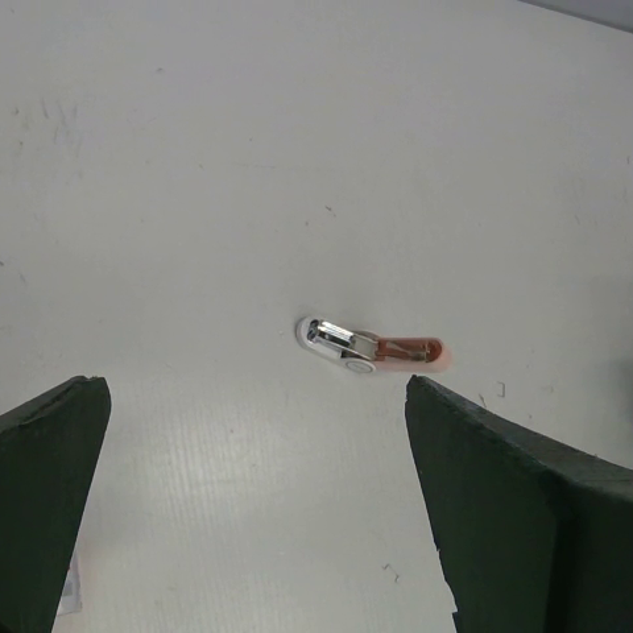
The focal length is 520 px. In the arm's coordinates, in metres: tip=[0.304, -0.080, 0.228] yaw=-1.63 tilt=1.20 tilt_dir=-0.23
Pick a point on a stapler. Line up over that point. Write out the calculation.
Stapler: at (371, 347)
Where the gripper would land: (130, 435)
Gap right in the image: about 0.173 m
Gap up in the image: about 0.070 m
Image right, in the arm's axes = (cos(yaw), sin(yaw)) = (cos(-1.63), sin(-1.63)) = (-0.059, -0.998)
Image up, in the arm's axes = (-sin(yaw), cos(yaw)) = (0.998, -0.059)
Move = gap right * image right + gap up * image up = 0.173 * (-0.059, -0.998) + 0.070 * (0.998, -0.059) = (0.060, -0.177) m
Goal = tip + move = (0.304, -0.080) + (0.060, -0.177) = (0.364, -0.257) m
Distance to move = sqrt(0.060^2 + (-0.177)^2) = 0.187 m
Lined up to begin with (within 0.02 m)? 0.187 >= 0.02, so no
